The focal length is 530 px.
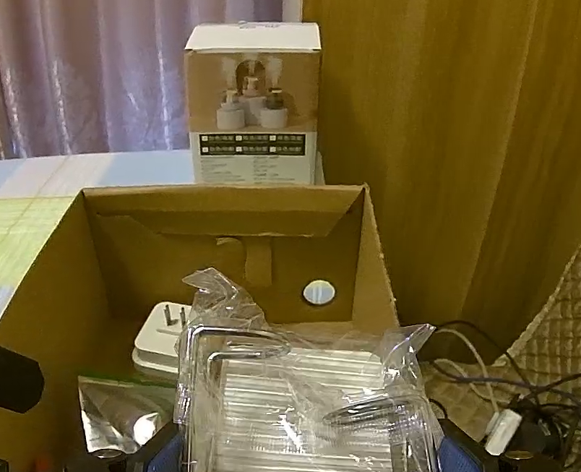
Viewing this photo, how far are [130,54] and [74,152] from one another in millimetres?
367

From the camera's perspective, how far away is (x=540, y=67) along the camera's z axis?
2.207 feet

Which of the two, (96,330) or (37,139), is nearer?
(96,330)

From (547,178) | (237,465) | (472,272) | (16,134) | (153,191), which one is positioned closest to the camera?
(237,465)

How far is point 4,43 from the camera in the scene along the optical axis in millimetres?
1382

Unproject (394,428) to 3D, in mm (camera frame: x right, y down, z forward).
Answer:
(26, 48, 127)

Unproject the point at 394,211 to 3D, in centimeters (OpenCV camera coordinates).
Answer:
(15.6, -3.8, 80.3)

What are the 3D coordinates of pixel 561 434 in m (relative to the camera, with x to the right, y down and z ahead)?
(0.386, 0.274, 0.662)

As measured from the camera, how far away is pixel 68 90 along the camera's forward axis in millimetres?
1518

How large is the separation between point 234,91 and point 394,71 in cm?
25.5

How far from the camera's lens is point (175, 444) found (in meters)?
0.11

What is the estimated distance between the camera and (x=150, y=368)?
38.8 centimetres

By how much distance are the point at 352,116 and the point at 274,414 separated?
2.057ft

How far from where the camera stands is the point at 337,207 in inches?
15.21

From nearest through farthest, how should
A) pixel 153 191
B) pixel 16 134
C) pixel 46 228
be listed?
pixel 153 191 < pixel 46 228 < pixel 16 134

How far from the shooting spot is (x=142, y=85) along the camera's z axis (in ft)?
5.08

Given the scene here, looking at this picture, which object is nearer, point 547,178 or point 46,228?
point 46,228

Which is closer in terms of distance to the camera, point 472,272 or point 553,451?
point 553,451

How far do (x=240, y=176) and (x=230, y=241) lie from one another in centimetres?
19.2

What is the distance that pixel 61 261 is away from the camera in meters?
0.35

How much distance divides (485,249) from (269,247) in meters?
0.56

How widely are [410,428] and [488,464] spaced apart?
0.112 feet

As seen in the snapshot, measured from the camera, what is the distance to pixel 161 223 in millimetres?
395
